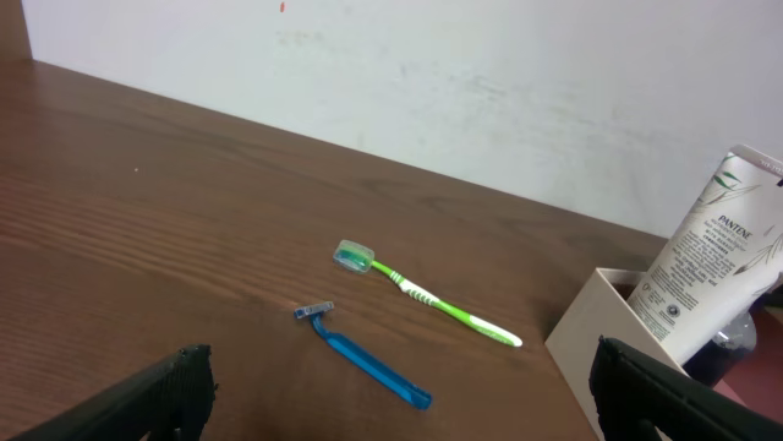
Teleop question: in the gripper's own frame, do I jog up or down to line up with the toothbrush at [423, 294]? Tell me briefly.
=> The gripper should go down.
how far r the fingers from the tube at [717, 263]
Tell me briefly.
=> The tube at [717, 263] sits 24.4 cm from the gripper's fingertips.
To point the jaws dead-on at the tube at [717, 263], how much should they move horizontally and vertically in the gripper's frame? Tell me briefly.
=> It's 19.7 cm to the right and 5.6 cm down.
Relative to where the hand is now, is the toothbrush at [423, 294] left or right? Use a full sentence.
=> Aligning the TCP with the toothbrush at [423, 294] requires a shift to the right.
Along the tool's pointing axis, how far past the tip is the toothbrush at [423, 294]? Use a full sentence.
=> The approach depth from the fingertips to the toothbrush at [423, 294] is about 22.7 cm.
